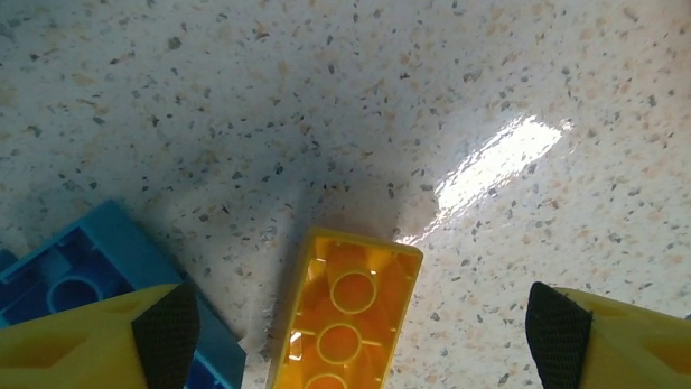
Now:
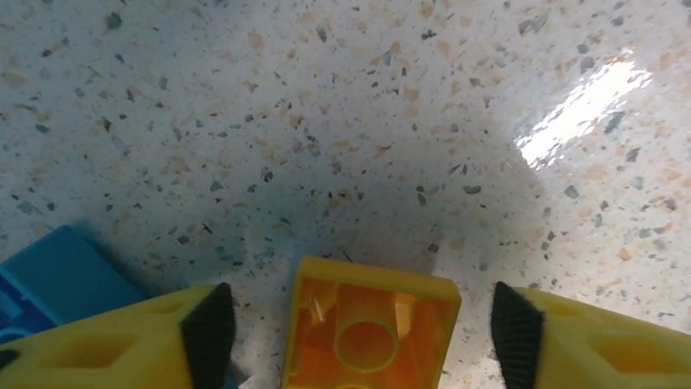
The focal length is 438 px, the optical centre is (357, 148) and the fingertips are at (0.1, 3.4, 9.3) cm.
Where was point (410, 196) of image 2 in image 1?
[383, 190]
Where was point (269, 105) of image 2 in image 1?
[286, 116]
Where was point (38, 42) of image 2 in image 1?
[109, 52]
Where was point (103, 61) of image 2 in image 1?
[160, 72]
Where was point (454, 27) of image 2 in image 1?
[421, 72]
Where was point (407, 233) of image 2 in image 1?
[378, 219]
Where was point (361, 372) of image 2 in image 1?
[348, 313]
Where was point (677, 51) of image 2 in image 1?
[559, 101]
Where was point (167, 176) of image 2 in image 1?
[198, 165]
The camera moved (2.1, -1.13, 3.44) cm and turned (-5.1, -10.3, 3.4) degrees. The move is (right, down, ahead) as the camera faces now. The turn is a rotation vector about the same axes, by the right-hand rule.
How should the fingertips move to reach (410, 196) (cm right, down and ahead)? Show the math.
Same point in image 1: (383, 190)
Lens distortion: small
With the camera's turn undone = (383, 190) rotated by (5.1, 10.3, -3.4) degrees = (465, 147)
Parallax in x = 465 - 410 = 55 px
Pixels from centre = 465 - 357 = 108 px
Depth = (focal length * move right - pixels from centre * move ahead) / parallax = (438 * 2.1 - 108 * 3.44) / 55 = (919.8 - 371.52) / 55 = 548.28 / 55 = 10.0 cm
Right of the camera = (x - centre x) * depth / focal length = (410 - 357) * 10.0 / 438 = 1.2 cm
Down from the camera = (y - centre y) * depth / focal length = (196 - 148) * 10.0 / 438 = 1.1 cm
Offset = (right, down, depth) - fingertips = (1.2, 1.1, 10.0) - (0.1, 3.4, 9.3) = (1.1, -2.3, 0.7) cm
Would closing now pinch that exact spot? no
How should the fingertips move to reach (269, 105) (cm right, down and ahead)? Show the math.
Same point in image 1: (286, 116)
Lens distortion: small
With the camera's turn undone = (286, 116) rotated by (5.1, 10.3, -3.4) degrees = (362, 79)
Parallax in x = 362 - 269 = 93 px
Pixels from centre = 362 - 357 = 5 px
Depth = (focal length * move right - pixels from centre * move ahead) / parallax = (438 * 2.1 - 5 * 3.44) / 93 = (919.8 - 17.2) / 93 = 902.6 / 93 = 9.7 cm
Right of the camera = (x - centre x) * depth / focal length = (269 - 357) * 9.7 / 438 = -1.9 cm
Down from the camera = (y - centre y) * depth / focal length = (105 - 148) * 9.7 / 438 = -1.0 cm
Offset = (right, down, depth) - fingertips = (-1.9, -1.0, 9.7) - (0.1, 3.4, 9.3) = (-2.0, -4.4, 0.4) cm
Would closing now pinch that exact spot? no
